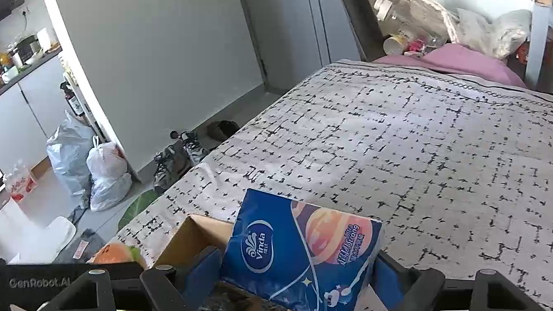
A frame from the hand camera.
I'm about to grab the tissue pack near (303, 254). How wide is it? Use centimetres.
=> 4.4 centimetres
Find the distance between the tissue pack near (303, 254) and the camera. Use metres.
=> 0.122 metres
